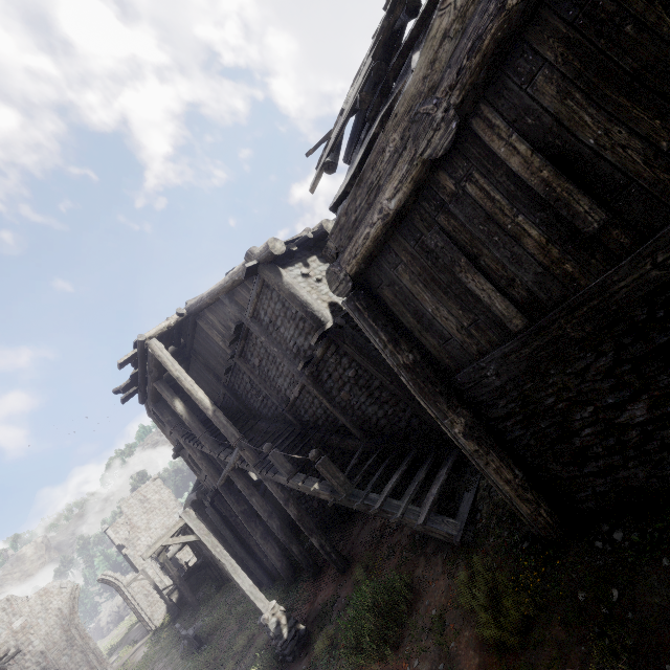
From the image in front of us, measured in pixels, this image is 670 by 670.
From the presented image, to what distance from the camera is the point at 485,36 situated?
2.99 meters

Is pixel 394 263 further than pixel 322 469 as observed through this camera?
No

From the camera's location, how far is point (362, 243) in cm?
477

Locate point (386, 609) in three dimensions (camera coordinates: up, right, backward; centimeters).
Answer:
(-528, 100, -644)

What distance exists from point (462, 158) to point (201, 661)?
64.2ft

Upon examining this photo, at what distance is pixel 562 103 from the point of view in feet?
9.72

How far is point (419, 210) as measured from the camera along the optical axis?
419cm

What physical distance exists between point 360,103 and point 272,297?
622 centimetres

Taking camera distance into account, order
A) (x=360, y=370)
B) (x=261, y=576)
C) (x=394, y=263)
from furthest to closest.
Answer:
1. (x=261, y=576)
2. (x=360, y=370)
3. (x=394, y=263)

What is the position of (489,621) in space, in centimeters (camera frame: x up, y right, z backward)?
(-386, 208, -451)

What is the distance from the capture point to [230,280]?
11023mm

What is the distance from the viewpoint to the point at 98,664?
26984 millimetres

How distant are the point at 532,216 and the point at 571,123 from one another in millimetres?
813

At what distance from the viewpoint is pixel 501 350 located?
13.8ft

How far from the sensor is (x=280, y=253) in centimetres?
938

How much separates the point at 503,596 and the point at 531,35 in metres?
6.42

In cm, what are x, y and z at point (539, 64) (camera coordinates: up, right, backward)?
(239, 180, -295)

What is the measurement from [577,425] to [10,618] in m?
42.1

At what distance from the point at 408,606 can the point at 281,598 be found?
920 cm

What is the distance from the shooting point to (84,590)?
78562 millimetres

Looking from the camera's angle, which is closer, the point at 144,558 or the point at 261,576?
the point at 144,558

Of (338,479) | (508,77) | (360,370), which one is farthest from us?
(360,370)

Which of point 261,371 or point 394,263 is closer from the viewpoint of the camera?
point 394,263
